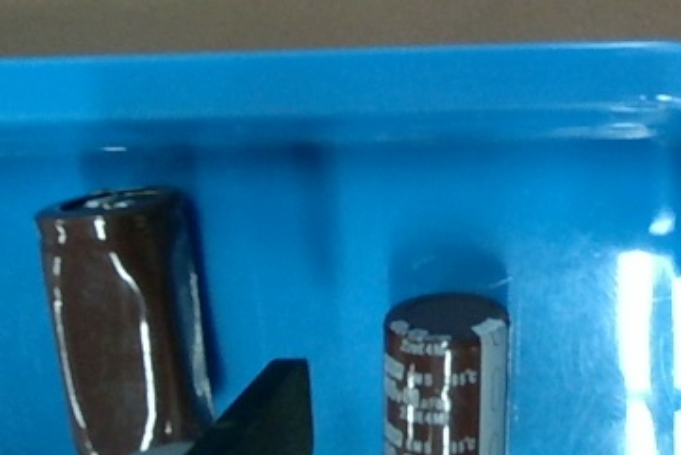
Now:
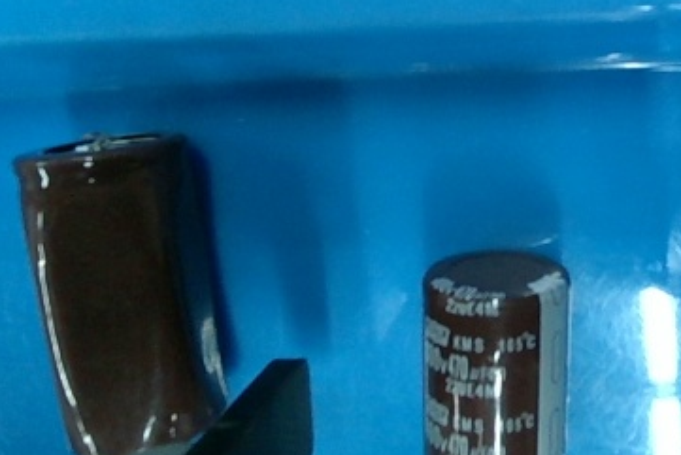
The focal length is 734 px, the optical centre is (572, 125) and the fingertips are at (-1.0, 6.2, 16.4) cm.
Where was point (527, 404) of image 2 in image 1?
[469, 430]
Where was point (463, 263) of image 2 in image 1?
[419, 306]
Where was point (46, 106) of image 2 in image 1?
[59, 162]
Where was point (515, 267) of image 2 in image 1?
[464, 310]
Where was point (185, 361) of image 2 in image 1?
[178, 388]
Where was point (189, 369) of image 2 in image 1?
[181, 394]
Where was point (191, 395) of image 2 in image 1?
[182, 417]
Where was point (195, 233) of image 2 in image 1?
[189, 275]
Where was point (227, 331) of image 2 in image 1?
[215, 357]
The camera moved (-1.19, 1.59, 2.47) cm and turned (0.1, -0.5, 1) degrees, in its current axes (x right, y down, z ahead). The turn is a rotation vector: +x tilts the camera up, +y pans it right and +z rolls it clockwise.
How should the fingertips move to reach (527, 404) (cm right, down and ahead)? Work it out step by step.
Same point in image 1: (469, 430)
Lens distortion: small
With the camera's turn undone = (469, 430) rotated by (-0.1, 0.5, -1) degrees = (481, 433)
Disparity in x = 481 - 527 = -46 px
Pixels from centre = 481 - 572 = -91 px
Depth = (focal length × move right - pixels from centre × move ahead) / disparity = (734 × (-1.19) - (-91) × 2.47) / (-46) = (-873.46 - (-224.77)) / (-46) = -648.69 / (-46) = 14.1 cm
Right of the camera = (x - centre x) × depth / focal length = (527 - 572) × 14.1 / 734 = -0.9 cm
Down from the camera = (y - centre y) × depth / focal length = (404 - 125) × 14.1 / 734 = 5.4 cm
Offset = (right, down, depth) - fingertips = (-0.9, 5.4, 14.1) - (-1.0, 6.2, 16.4) = (0.1, -0.8, -2.3) cm
Is that point where the fingertips would close? maybe
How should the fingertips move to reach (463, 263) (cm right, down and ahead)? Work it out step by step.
Same point in image 1: (419, 306)
Lens distortion: small
With the camera's turn undone = (419, 306) rotated by (-0.1, 0.5, -1) degrees = (429, 310)
Disparity in y = 310 - 263 = 47 px
Pixels from centre = 310 - 125 = 185 px
Depth = (focal length × move down - pixels from centre × move ahead) / disparity = (734 × 1.59 - 185 × 2.47) / 47 = (1167.06 - 456.95) / 47 = 710.11 / 47 = 15.1 cm
Right of the camera = (x - centre x) × depth / focal length = (463 - 572) × 15.1 / 734 = -2.2 cm
Down from the camera = (y - centre y) × depth / focal length = (263 - 125) × 15.1 / 734 = 2.8 cm
Offset = (right, down, depth) - fingertips = (-2.2, 2.8, 15.1) - (-1.0, 6.2, 16.4) = (-1.2, -3.4, -1.3) cm
Is that point where the fingertips would close? no
